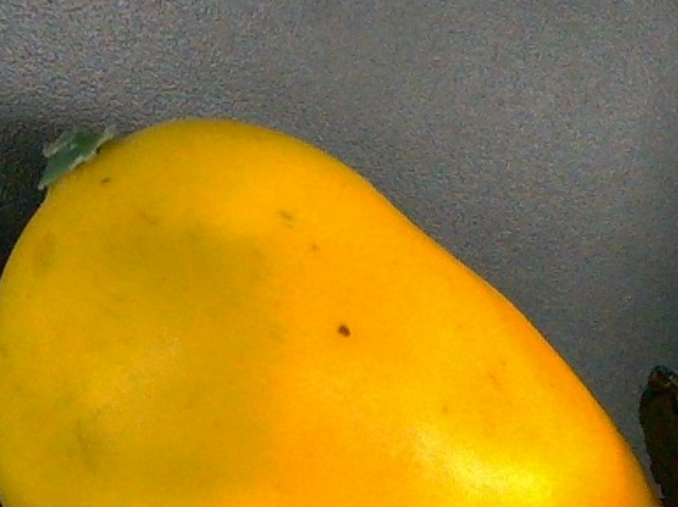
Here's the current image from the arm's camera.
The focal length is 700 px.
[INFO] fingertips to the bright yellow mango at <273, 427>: 3.8 centimetres.
